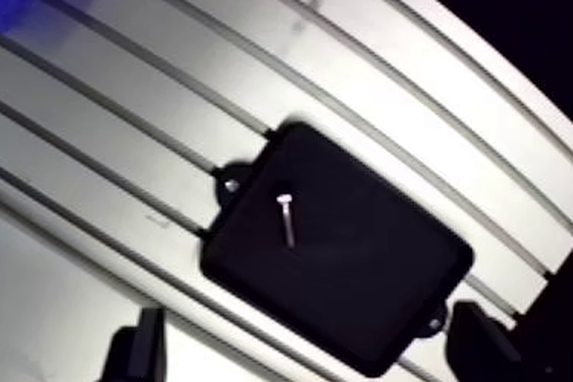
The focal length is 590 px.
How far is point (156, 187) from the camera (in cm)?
48.0
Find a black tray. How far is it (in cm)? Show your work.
Location: (372, 286)
Edges: (280, 323), (375, 171)
Size in pixels = sqrt((375 - 280)^2 + (323 - 171)^2) = 179 px
True size ≈ 15.2 cm
Distance from the camera = focal length * true size / size in pixels = 590 * 15.2 / 179 = 50.1 cm
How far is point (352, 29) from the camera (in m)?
0.43
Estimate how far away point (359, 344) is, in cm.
51.1
